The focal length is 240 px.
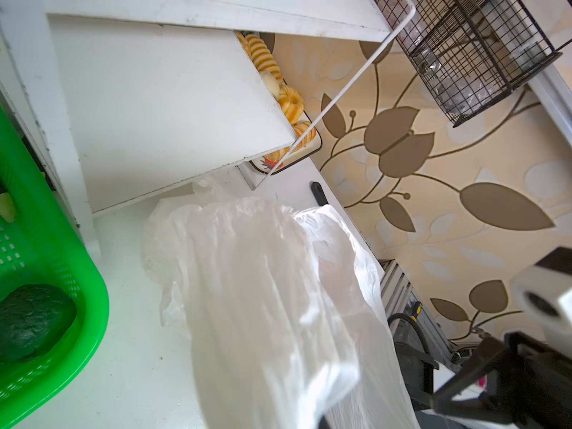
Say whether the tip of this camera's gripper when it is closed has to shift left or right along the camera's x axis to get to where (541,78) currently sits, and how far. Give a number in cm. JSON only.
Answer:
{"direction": "right", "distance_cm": 38.7}

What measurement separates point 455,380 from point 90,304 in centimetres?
33.3

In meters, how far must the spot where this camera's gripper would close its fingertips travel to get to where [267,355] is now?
0.034

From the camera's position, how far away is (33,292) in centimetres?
23.3

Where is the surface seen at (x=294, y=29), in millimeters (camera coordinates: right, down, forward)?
(5, -107, 148)

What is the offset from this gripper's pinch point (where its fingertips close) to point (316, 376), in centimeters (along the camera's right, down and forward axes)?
(1.7, 3.0, 3.4)

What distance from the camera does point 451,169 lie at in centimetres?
50.8

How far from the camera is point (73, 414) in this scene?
0.259 m

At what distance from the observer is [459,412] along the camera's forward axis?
197 millimetres

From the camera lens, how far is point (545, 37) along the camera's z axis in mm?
337

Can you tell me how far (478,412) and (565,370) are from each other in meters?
0.070

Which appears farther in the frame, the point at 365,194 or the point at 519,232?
the point at 365,194

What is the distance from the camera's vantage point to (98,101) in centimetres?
23.1

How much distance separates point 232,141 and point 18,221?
0.869ft

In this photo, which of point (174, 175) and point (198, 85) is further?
point (198, 85)

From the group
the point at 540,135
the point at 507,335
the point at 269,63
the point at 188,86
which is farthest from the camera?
the point at 269,63

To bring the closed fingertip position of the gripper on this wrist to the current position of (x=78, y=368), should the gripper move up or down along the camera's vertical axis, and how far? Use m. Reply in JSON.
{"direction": "down", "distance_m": 0.075}

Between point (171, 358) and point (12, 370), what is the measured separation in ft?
0.491

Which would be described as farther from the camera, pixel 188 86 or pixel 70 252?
pixel 188 86

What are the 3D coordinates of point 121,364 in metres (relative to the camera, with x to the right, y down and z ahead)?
(-0.203, 0.173, 0.294)

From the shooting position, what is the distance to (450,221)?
55.1 cm

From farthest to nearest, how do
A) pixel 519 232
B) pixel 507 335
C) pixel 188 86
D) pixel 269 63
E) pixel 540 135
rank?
pixel 269 63, pixel 519 232, pixel 540 135, pixel 188 86, pixel 507 335

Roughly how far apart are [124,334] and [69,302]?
0.083 metres

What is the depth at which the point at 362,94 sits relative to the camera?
0.563 metres

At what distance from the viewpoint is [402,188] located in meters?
0.591

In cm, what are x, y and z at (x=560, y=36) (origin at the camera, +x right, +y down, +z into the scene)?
(39.8, -24.1, 34.7)

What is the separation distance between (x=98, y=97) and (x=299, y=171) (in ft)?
1.386
